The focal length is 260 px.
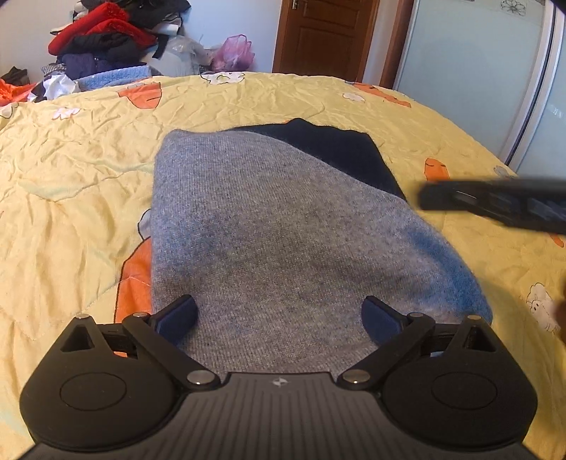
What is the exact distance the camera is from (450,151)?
39.8 cm

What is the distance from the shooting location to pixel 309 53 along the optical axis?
189.4 cm

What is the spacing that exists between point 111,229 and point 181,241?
8.3 centimetres

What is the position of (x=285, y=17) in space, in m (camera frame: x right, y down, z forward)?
(0.050, -1.782, 1.620)

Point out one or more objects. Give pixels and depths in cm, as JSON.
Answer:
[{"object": "yellow bedspread", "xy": [70, 198], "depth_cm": 19.8}, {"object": "pale sliding wardrobe", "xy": [477, 71], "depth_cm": 67.6}, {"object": "pink bag", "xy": [233, 53], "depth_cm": 154.8}, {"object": "brown door", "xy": [322, 35], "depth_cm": 178.9}, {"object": "folded grey knit garment", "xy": [269, 226], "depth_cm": 16.1}]

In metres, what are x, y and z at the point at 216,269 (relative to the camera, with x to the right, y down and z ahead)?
(-0.035, 0.019, 0.144)

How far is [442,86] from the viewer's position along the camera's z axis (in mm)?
890

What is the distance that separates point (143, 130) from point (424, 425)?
39.4 centimetres

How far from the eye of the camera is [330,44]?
6.113 feet

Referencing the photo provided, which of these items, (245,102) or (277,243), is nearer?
(277,243)

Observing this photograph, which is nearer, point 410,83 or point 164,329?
point 164,329

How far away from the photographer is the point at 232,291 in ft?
0.454

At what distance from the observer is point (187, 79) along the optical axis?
467 millimetres

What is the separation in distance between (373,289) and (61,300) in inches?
8.01

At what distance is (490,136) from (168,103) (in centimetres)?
107.0

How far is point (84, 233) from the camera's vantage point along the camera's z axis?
17.4 centimetres

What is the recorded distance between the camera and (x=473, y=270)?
0.202m

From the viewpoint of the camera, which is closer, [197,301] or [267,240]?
[197,301]
